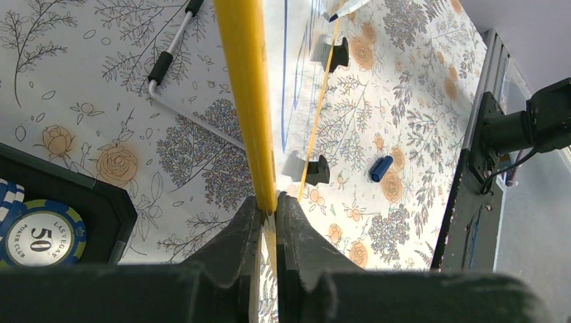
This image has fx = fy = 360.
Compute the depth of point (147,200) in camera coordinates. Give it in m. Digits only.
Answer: 0.252
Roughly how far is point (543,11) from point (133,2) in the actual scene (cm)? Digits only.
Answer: 81.0
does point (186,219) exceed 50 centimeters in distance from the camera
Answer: no
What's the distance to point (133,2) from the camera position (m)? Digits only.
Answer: 0.278
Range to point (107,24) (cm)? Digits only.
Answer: 26.1
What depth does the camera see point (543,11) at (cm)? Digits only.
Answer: 72.9
